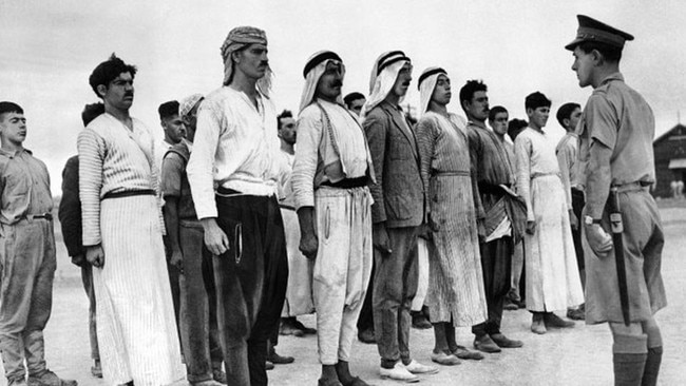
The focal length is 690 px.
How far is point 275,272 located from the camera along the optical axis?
3.70 metres

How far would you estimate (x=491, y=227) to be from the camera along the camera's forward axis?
584 cm

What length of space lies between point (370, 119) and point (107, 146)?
181 cm

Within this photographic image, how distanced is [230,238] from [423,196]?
1.82 metres

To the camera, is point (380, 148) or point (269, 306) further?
point (380, 148)

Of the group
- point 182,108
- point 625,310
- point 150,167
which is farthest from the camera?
point 182,108

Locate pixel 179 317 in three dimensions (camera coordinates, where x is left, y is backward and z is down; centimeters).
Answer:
(115, -488, 88)

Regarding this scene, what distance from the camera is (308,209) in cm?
432

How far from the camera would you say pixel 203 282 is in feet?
15.7

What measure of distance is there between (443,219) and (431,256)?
33 centimetres

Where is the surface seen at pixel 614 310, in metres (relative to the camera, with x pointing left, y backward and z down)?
(-1.38, -3.53, 0.60)

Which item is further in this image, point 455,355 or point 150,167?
point 455,355

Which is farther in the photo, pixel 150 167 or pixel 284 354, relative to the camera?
pixel 284 354

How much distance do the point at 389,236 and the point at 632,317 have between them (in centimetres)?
180

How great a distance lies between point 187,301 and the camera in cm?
478

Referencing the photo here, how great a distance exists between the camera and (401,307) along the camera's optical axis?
4930mm

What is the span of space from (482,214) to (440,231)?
48 cm

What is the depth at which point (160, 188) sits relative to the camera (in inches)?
197

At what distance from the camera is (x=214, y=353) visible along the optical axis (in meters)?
5.03

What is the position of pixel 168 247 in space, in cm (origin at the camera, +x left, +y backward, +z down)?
(132, -523, 41)

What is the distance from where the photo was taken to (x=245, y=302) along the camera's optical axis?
3.57 meters

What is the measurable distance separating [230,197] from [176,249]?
1.34m

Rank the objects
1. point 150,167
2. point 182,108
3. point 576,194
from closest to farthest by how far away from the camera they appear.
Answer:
point 150,167
point 182,108
point 576,194
